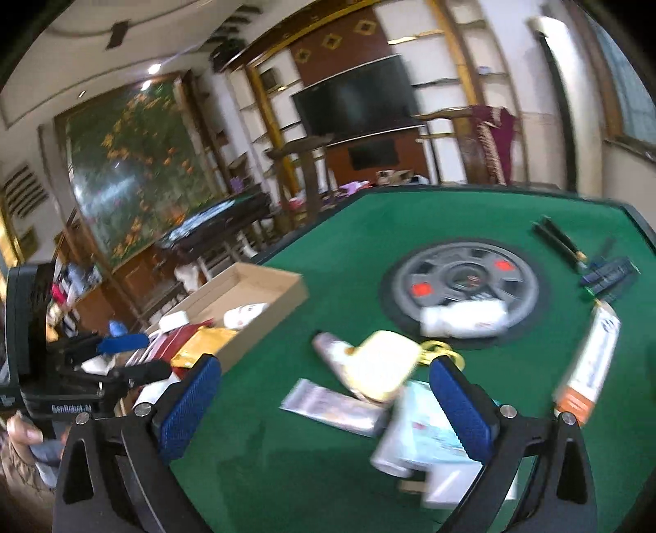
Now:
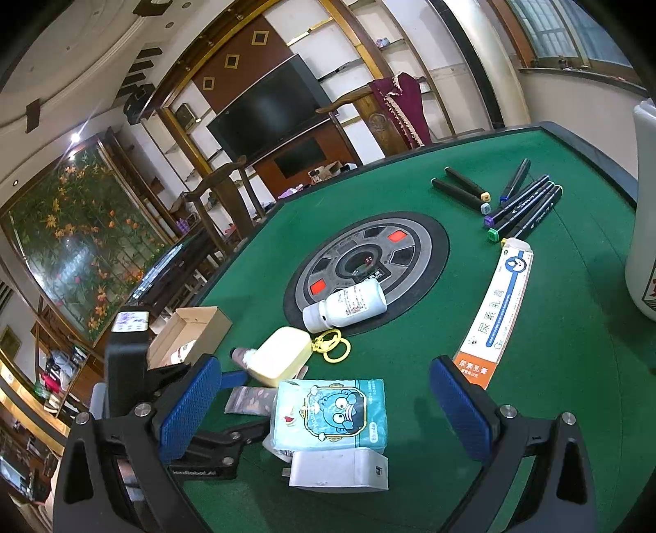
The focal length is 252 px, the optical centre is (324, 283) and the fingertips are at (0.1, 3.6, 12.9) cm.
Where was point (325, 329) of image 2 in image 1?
[439, 336]
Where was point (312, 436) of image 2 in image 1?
[443, 448]
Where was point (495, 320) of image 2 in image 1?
[593, 367]
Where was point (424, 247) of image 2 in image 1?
[532, 285]
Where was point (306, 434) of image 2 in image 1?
[441, 445]
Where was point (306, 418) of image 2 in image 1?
[436, 428]
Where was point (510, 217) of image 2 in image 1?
[603, 283]
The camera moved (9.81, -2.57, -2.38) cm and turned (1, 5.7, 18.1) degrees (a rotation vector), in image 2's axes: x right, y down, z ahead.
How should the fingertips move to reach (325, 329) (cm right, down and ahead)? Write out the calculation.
Same point in image 1: (439, 336)
Lens distortion: too large to triangulate
Depth by eye ≈ 24.8 cm
Right of the camera = (x - centre x) × depth / focal length = (325 - 324) × 24.8 / 252 = 0.1 cm
Down from the camera = (y - centre y) × depth / focal length = (329 - 283) × 24.8 / 252 = 4.5 cm
From the fingertips = (right, down, depth) - fingertips = (0.1, 4.5, 24.8) - (0.1, 3.6, 12.9) = (0.0, 0.9, 11.9) cm
Between the fingers? no
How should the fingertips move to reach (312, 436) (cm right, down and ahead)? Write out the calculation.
Same point in image 1: (443, 448)
Lens distortion: too large to triangulate
Depth by eye ≈ 14.2 cm
Right of the camera ≈ -0.8 cm
Down from the camera ≈ 9.9 cm
From the fingertips = (right, down, depth) - fingertips = (-0.8, 9.9, 14.2) - (0.1, 3.6, 12.9) = (-0.9, 6.3, 1.3) cm
Between the fingers? no
